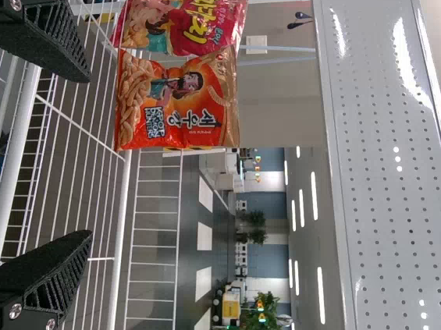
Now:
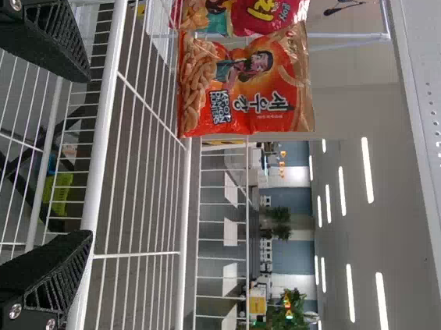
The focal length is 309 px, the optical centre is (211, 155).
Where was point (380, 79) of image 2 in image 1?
hidden
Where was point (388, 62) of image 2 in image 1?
hidden
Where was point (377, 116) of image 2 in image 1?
hidden
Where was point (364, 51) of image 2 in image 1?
hidden
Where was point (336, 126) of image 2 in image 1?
[306, 134]
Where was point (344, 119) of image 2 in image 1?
[314, 127]
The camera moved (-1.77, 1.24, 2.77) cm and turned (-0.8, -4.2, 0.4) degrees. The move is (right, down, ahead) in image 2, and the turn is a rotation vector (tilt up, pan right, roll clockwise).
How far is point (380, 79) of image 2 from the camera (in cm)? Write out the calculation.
In image 1: hidden, so can't triangulate
Estimated depth ≈ 148.2 cm
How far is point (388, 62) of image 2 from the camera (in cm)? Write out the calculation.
In image 1: hidden, so can't triangulate
Estimated depth ≈ 149.7 cm
